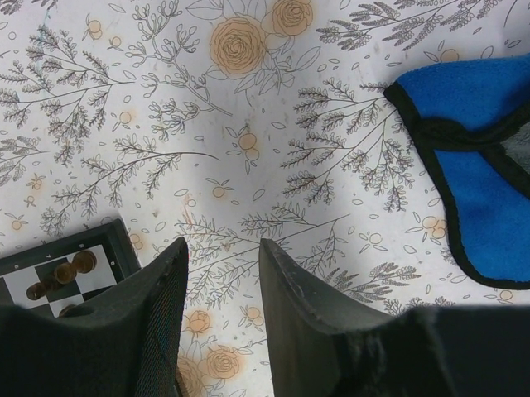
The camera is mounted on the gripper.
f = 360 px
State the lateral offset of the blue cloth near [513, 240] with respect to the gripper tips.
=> right: 176 millimetres
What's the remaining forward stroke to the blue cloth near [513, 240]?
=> 39 millimetres
